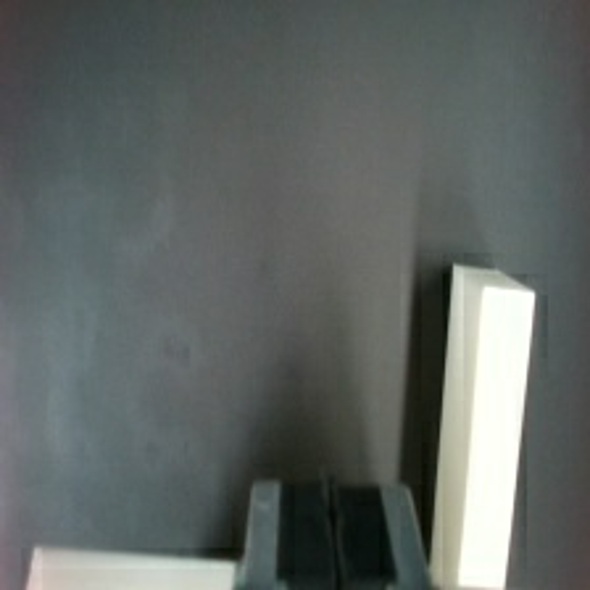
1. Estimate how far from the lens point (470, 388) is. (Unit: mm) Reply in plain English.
Point (470, 388) sits 168mm from the camera.
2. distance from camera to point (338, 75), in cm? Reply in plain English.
The z-distance from the camera to point (338, 75) is 17.9cm.
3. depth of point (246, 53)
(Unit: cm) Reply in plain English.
From where the picture was taken, point (246, 53) is about 17.7cm away.
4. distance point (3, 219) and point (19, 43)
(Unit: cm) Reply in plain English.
Taking depth into account, point (3, 219) and point (19, 43) are 4.3cm apart.
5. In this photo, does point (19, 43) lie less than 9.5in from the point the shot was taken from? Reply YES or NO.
YES
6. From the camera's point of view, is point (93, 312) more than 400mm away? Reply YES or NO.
NO
